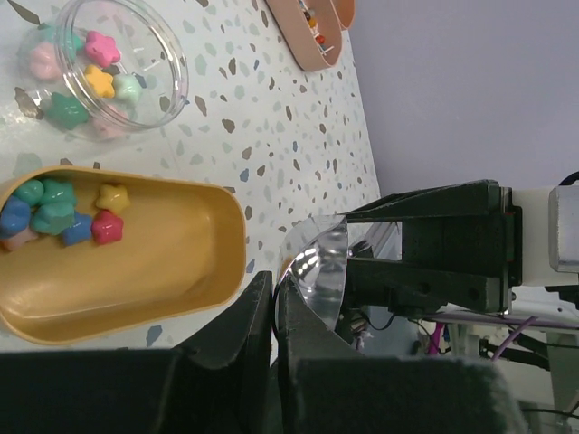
What depth does the camera see the spot at pixel [408, 342] at? Answer: 88.4 centimetres
Find the distance between the spot at pixel [384, 246] and the camera. Answer: 78.3 centimetres
Estimate the true distance between the spot at pixel [498, 132] and the spot at pixel [455, 147]. Answer: 8.1 centimetres
